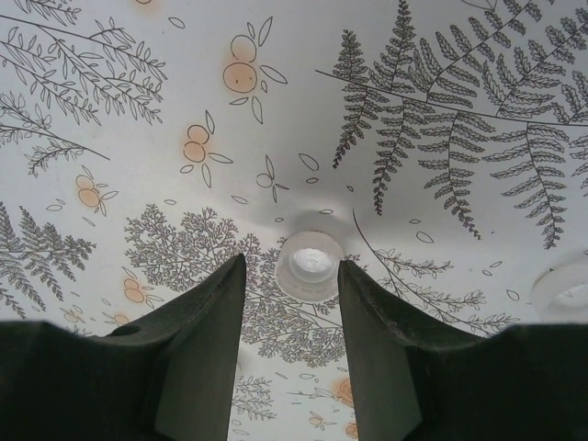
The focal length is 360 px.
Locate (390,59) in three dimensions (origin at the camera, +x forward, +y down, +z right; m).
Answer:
(0.124, -0.055, 0.033)

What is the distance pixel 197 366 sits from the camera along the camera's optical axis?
0.246 ft

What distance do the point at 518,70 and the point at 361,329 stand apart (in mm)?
101

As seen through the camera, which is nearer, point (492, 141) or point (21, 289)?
point (492, 141)

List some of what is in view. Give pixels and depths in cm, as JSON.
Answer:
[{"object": "white cap", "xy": [310, 265], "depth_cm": 16.8}]

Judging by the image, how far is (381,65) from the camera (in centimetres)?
12.5

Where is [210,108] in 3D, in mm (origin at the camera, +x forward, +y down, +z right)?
(141, -43, -33)

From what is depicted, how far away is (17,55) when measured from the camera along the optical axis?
141mm

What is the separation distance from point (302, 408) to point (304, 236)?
5.09 inches

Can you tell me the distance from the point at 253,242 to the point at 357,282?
0.230ft

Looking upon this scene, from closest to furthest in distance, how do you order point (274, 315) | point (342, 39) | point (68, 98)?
1. point (342, 39)
2. point (68, 98)
3. point (274, 315)

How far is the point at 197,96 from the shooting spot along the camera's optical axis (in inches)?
5.49

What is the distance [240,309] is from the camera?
0.131 meters

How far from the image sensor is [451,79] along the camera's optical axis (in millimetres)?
124

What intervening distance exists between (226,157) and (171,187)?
0.031m

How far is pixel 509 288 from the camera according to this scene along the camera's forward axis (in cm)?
16.2

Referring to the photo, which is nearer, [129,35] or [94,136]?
[129,35]

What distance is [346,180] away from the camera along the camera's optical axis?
14.8 centimetres
